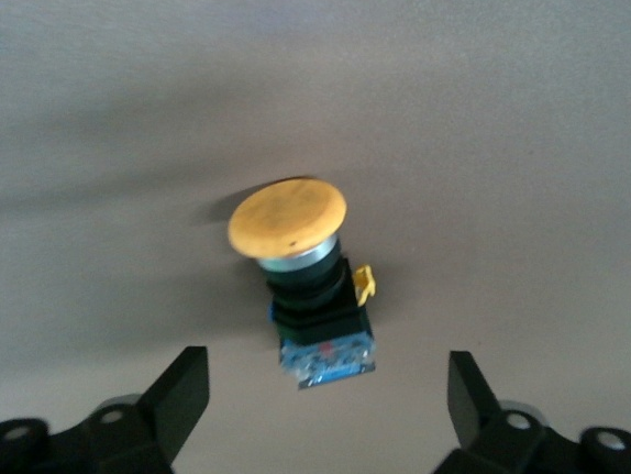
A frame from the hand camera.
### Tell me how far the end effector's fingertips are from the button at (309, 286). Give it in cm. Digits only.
4.3

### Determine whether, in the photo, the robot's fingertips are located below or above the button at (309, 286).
below

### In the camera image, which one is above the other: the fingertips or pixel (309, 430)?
the fingertips

